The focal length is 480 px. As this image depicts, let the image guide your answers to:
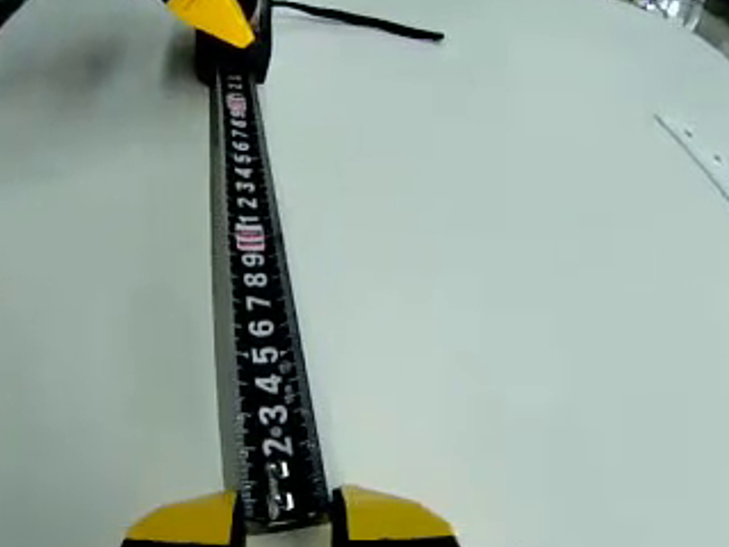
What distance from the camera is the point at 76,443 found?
0.12m

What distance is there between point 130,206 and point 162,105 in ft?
0.28

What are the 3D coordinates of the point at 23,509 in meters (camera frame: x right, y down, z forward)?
(-0.099, 0.073, 0.105)

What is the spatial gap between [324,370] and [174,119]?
163 mm

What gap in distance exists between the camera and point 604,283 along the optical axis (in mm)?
208

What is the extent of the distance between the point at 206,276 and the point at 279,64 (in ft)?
0.58

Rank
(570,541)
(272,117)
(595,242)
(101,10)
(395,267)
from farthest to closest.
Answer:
(101,10)
(272,117)
(595,242)
(395,267)
(570,541)

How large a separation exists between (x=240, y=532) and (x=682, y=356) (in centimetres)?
20.3

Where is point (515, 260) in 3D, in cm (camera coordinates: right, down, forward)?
(6.7, -0.5, 20.6)

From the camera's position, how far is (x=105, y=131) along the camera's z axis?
22.0 centimetres

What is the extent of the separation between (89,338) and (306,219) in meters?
0.10

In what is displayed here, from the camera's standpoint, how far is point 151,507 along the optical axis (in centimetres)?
11.8

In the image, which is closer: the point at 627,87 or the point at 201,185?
the point at 201,185

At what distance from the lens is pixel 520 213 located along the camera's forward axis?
22.8cm

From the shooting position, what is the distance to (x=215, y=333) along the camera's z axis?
158 millimetres

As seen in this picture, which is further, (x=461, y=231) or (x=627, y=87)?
(x=627, y=87)

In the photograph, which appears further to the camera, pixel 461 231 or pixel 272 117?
pixel 272 117

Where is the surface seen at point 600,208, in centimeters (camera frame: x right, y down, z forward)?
(13.2, -3.5, 24.5)

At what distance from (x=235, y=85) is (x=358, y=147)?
0.08m

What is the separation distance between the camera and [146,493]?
0.12 m

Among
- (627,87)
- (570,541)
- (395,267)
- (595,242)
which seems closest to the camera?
(570,541)

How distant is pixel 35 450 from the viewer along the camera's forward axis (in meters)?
0.12

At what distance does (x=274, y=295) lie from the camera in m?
0.16
